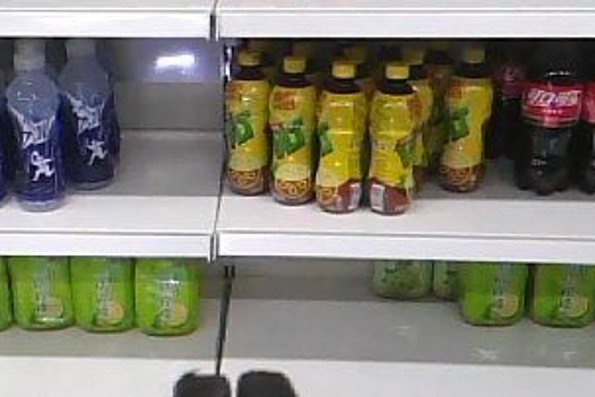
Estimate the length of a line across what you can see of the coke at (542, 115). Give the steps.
Physical span ~ 7.4 cm
Opposite edges: (522, 113), (578, 121)
Apparent span = sqrt((578 - 522)**2 + (121 - 113)**2) = 57 px
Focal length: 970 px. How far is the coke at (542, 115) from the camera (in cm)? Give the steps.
Distance from the camera = focal length * physical span / apparent span = 970 * 7.4 / 57 = 125.9 cm
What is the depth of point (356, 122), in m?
1.27
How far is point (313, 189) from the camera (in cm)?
134.7
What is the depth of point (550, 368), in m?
1.41
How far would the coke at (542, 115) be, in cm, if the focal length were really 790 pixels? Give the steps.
Distance from the camera = focal length * physical span / apparent span = 790 * 7.4 / 57 = 102.6 cm
